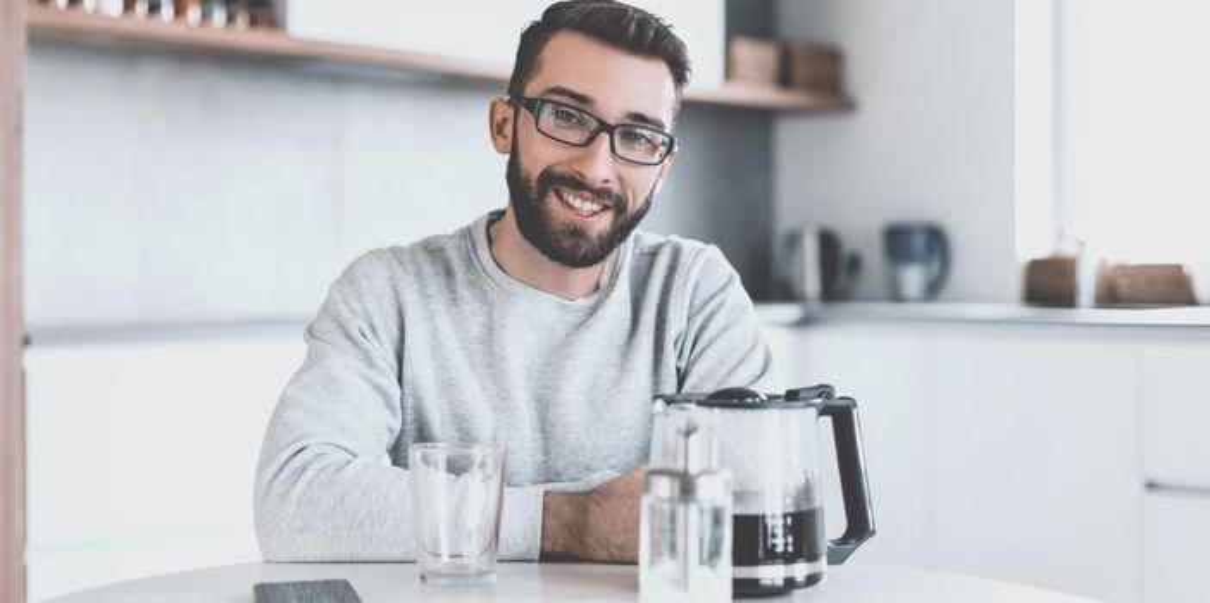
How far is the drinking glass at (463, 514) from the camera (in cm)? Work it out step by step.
Edges: (456, 443), (460, 585)
Physical size ≈ 11.8 cm
Apparent size = sqrt((460 - 456)^2 + (585 - 443)^2) = 142 px
Focal length ≈ 1480 px
Depth = focal length * physical size / apparent size = 1480 * 11.8 / 142 = 123.0 cm
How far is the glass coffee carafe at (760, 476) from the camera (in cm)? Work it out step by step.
Edges: (652, 462), (865, 464)
Physical size ≈ 17.2 cm
Apparent size = sqrt((865 - 652)^2 + (464 - 462)^2) = 213 px
Depth = focal length * physical size / apparent size = 1480 * 17.2 / 213 = 119.5 cm
